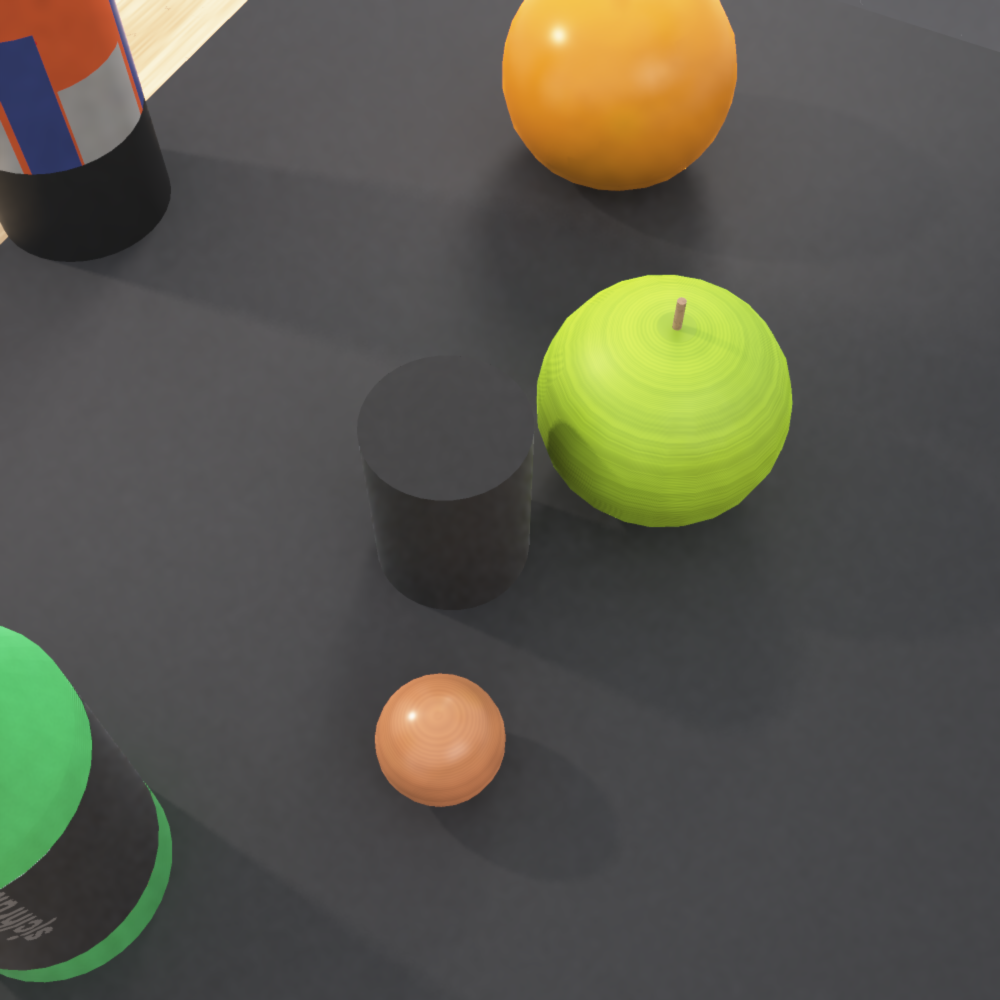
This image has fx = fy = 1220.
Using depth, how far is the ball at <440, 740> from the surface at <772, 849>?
Looks like 9.2 centimeters.

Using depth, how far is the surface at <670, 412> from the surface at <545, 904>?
Looks like 12.8 centimeters.

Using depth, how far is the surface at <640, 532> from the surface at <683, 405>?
Looks like 6.1 centimeters.

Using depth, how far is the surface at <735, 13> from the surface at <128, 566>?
Looks like 32.3 centimeters.

